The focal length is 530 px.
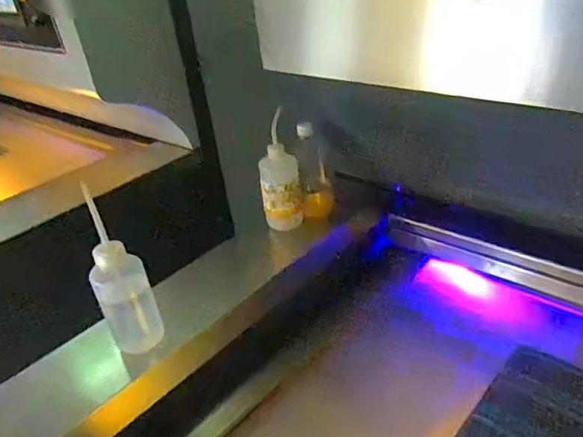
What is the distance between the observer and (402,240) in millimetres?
1169

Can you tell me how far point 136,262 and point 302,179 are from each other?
371 mm

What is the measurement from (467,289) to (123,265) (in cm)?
75.4

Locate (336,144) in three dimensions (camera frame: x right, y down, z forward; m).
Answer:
(0.090, -0.146, 1.052)

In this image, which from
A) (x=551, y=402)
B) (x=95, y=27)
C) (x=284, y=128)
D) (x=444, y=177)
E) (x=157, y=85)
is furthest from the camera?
(x=157, y=85)

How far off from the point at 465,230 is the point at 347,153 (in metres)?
0.325

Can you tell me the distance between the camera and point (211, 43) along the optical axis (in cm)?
149.6

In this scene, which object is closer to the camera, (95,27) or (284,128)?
(284,128)

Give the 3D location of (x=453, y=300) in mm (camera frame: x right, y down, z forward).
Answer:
(367, 185, 1185)

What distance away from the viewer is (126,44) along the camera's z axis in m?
1.362

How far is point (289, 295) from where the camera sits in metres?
0.939

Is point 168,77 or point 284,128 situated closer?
point 284,128

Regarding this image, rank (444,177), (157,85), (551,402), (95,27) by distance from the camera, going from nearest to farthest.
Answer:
(551,402) → (444,177) → (95,27) → (157,85)

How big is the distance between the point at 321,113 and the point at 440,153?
27.2 centimetres

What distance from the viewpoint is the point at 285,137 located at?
1.010 meters

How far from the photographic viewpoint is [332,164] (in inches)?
41.82

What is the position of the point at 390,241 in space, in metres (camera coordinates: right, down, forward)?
(0.218, 0.052, 1.166)

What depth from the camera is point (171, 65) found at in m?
1.463

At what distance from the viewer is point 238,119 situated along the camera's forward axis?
1461 millimetres

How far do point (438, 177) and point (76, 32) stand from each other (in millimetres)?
887

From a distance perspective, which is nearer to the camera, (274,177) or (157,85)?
(274,177)

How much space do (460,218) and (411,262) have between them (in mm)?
146

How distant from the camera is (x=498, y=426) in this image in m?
0.788
